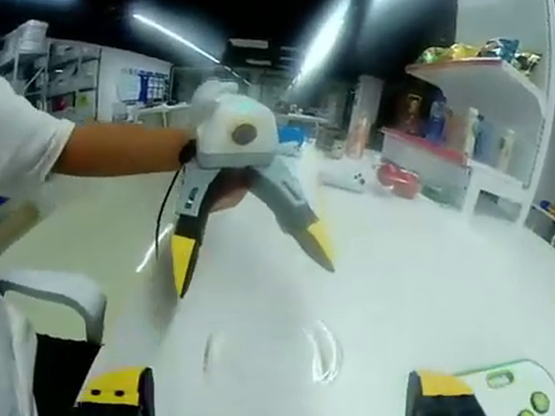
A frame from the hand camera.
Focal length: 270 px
Give the range difference of pixel (259, 230) relative to pixel (406, 294). In cm, please. Digits only. 11.2
What is the depth value of pixel (426, 354)? In cm, please. Digits only. 20.2
From where the camera sits, does pixel (308, 297) lie nearer than pixel (156, 384)? Write 1 for yes and 0 for no. 0
Please tell me the depth of pixel (361, 258) as seen from the camera. In cm, please. Digits only. 36.1
